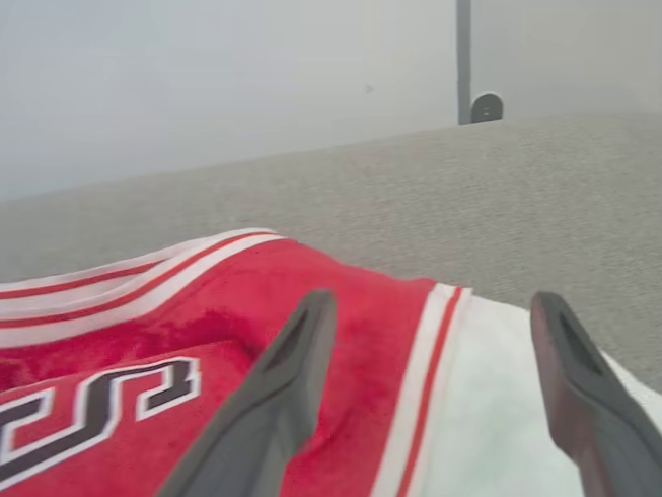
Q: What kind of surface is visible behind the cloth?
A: A plain grey, fabric-like surface
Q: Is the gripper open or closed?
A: The gripper is open, with a wide gap between its fingers.
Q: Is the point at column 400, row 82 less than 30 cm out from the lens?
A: no
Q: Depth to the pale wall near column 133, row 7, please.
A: approx. 47.4 cm
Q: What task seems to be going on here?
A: The gripper seems to be handling a piece of clothing, perhaps to fold or pick it up.
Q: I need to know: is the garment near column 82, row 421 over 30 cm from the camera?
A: no
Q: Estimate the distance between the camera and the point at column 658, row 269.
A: approx. 23.2 cm
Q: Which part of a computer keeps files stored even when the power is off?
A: The hard drive or solid-state drive
